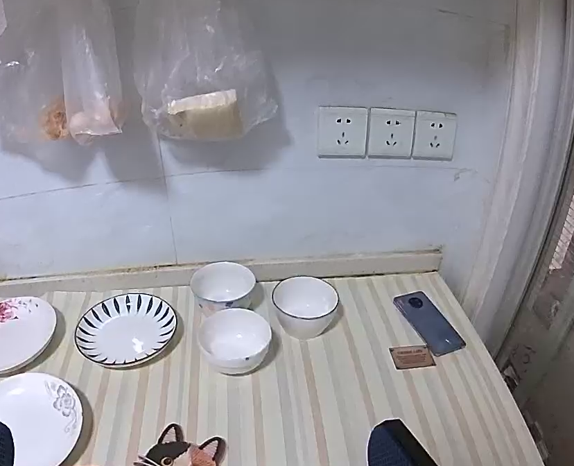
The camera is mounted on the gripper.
Looking through the camera, the spot at [319, 84] is about 673 mm away.
Looking at the spot at [416, 87] and the spot at [305, 400], the one further back is the spot at [416, 87].
Along the depth axis, the spot at [218, 225] lies beyond the spot at [93, 9] by 286 mm.
